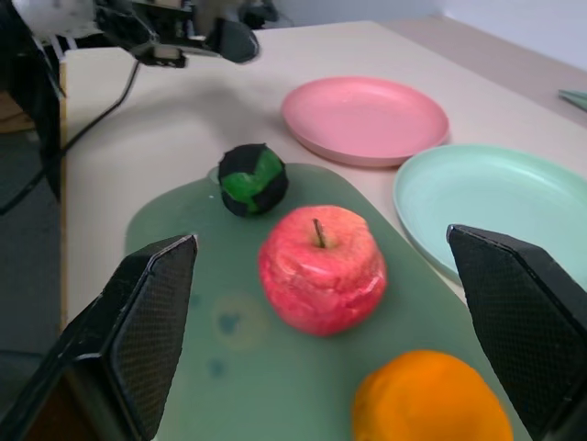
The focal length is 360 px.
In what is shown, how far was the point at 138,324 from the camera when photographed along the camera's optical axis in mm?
64

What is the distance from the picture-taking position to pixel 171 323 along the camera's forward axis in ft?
0.260

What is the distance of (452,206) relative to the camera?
0.328 m

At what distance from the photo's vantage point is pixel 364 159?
1.175ft

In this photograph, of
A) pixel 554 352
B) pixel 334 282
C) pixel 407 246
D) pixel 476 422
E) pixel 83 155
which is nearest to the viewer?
pixel 554 352

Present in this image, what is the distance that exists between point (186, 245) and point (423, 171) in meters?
0.319

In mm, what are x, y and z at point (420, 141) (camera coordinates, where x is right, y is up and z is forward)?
(148, 87, 406)

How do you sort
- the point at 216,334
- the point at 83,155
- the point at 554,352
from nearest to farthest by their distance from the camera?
1. the point at 554,352
2. the point at 216,334
3. the point at 83,155

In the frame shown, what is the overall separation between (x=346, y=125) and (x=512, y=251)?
37.8cm

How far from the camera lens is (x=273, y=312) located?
246 mm

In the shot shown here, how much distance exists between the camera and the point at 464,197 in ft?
1.107

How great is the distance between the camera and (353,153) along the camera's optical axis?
35.8 cm

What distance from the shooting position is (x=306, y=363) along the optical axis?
221mm

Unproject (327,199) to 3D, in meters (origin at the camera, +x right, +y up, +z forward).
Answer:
(0.036, 0.018, 0.330)

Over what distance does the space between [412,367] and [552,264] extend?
118 millimetres

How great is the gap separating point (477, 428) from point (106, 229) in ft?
0.943

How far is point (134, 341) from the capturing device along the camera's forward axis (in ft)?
0.204

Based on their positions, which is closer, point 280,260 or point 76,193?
point 280,260

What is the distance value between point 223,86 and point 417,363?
444 millimetres

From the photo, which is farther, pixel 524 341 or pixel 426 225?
pixel 426 225

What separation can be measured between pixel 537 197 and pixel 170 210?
1.113 ft

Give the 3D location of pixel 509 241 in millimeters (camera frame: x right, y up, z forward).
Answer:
(48, -5, 79)

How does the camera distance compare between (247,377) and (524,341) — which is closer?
(524,341)
